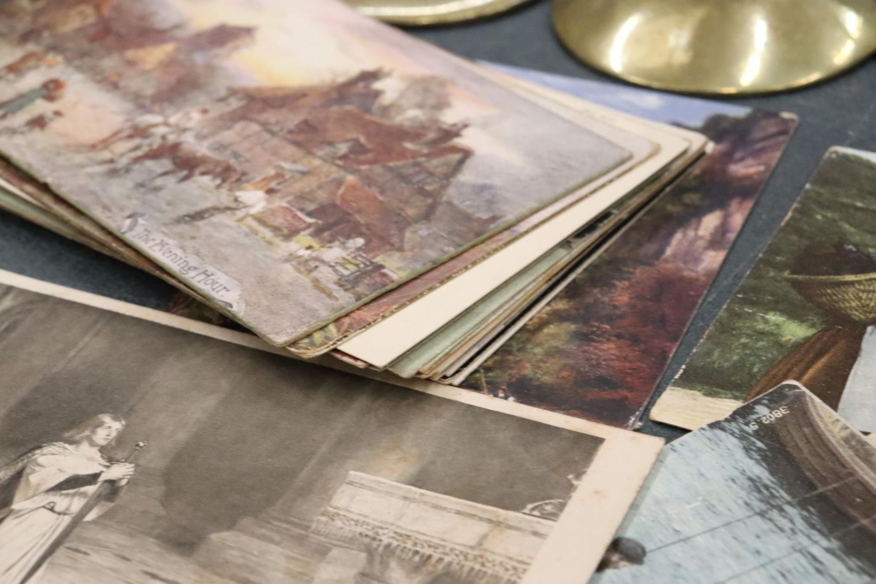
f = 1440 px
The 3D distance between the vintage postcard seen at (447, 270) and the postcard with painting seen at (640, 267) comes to 0.042 m.
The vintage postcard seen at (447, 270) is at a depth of 0.264 m.
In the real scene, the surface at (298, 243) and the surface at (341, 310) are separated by 0.023 m, point to point.
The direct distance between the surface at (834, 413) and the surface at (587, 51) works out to 0.135 m.
